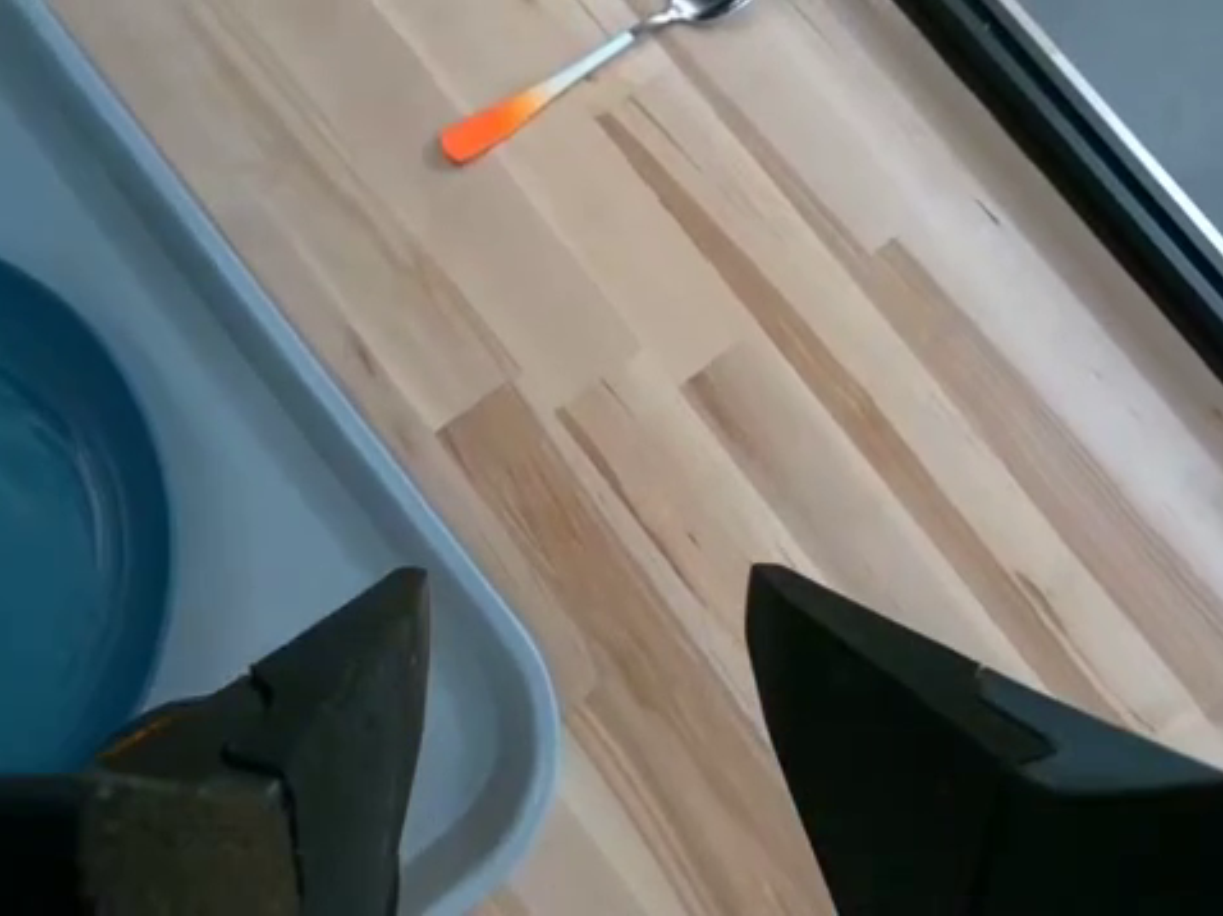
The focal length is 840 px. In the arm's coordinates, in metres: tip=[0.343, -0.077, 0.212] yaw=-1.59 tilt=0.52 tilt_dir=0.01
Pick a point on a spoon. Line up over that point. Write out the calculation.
Spoon: at (489, 124)
Spot straight below the gripper: (554, 594)
Error right in the image ≈ -0.027 m
Error up in the image ≈ 0.198 m
Image right, in the arm's axes = (cos(yaw), sin(yaw)) = (cos(-1.59), sin(-1.59)) = (-0.019, -1.000)
Image up, in the arm's axes = (-sin(yaw), cos(yaw)) = (1.000, -0.019)
Move = error right · image right + error up · image up = -0.027 · (-0.019, -1.000) + 0.198 · (1.000, -0.019) = (0.199, 0.023) m
Goal = tip + move = (0.343, -0.077) + (0.199, 0.023) = (0.542, -0.054) m
Length of the move = √(0.199² + 0.023²) = 0.200 m
Lined up before moving (within 0.02 m)? 0.200 ≥ 0.02, so no
